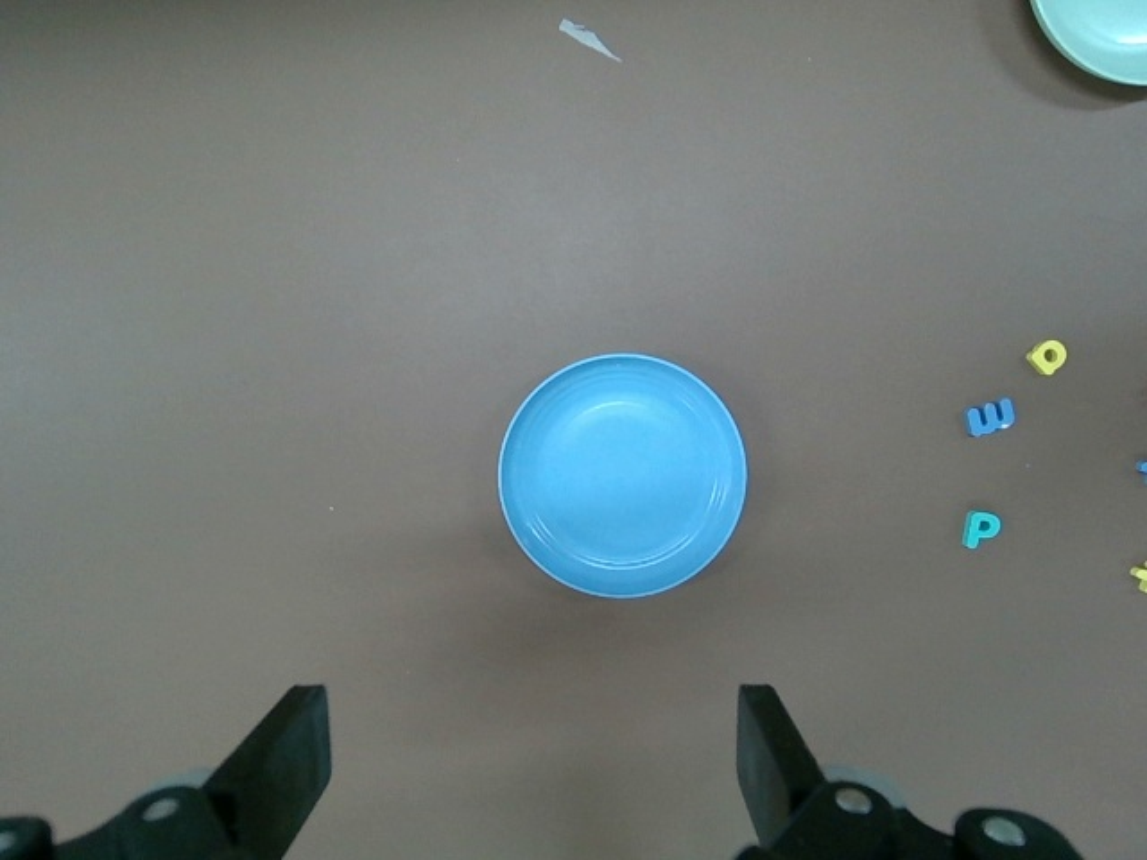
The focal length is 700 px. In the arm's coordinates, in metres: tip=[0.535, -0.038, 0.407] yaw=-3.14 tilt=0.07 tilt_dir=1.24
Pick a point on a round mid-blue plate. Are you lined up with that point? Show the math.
Round mid-blue plate: pixel (622, 473)
Spot straight below the gripper: (577, 438)
Gap right in the image ≈ 0.037 m
Gap up in the image ≈ -0.029 m
Image right, in the arm's axes = (cos(yaw), sin(yaw)) = (cos(-3.14), sin(-3.14)) = (-1.000, -0.002)
Image up, in the arm's axes = (-sin(yaw), cos(yaw)) = (0.002, -1.000)
Move = gap right × image right + gap up × image up = 0.037 × (-1.000, -0.002) + (-0.029) × (0.002, -1.000) = (-0.037, 0.029) m
New position = tip + move = (0.535, -0.038) + (-0.037, 0.029) = (0.498, -0.009) m
Distance to move = √((-0.037)² + 0.029²) = 0.047 m
Lined up (within 0.02 m)? 0.047 ≥ 0.02, so no
